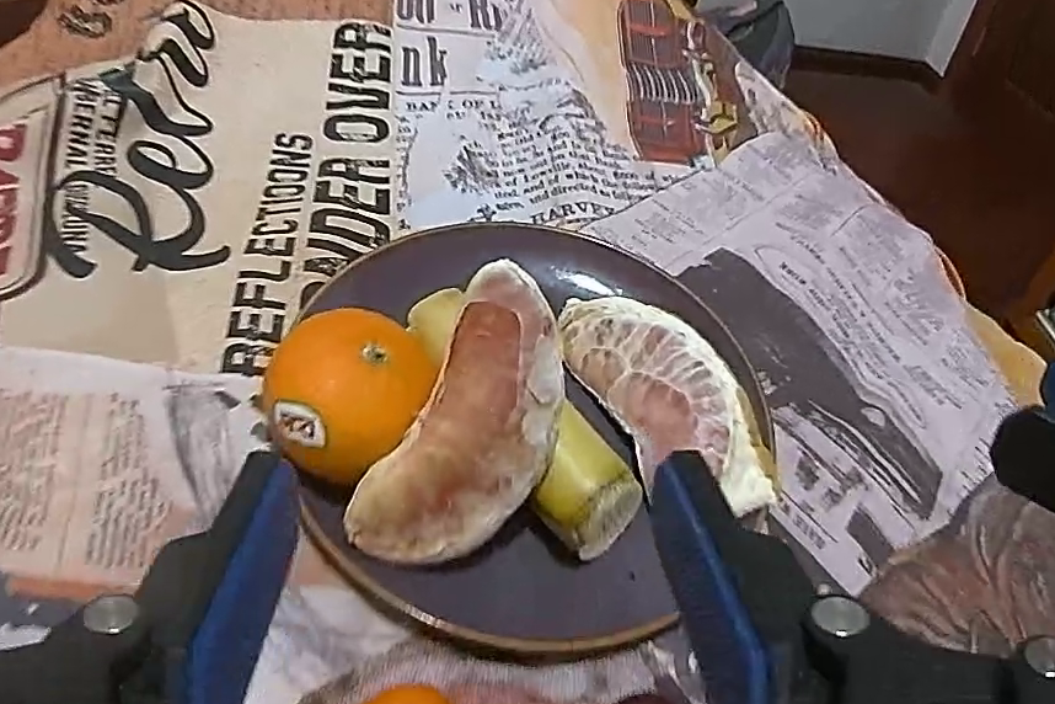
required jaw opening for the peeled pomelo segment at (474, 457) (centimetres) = 4.3
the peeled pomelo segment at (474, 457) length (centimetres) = 9.4
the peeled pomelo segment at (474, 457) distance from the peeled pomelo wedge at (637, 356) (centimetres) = 9.8
